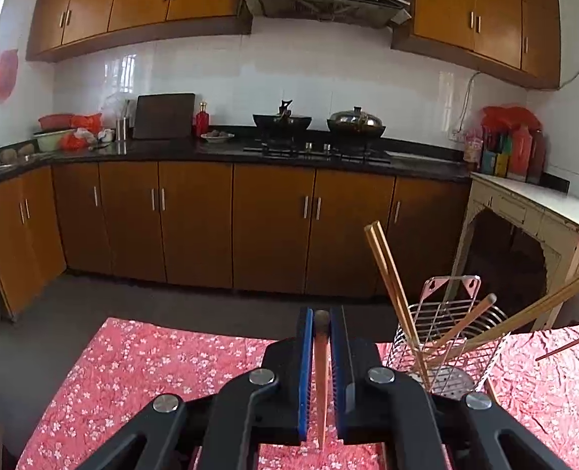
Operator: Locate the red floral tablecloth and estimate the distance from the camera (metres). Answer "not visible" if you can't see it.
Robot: <132, 389>, 0.33 m
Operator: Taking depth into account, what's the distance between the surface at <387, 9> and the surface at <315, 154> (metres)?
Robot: 0.89 m
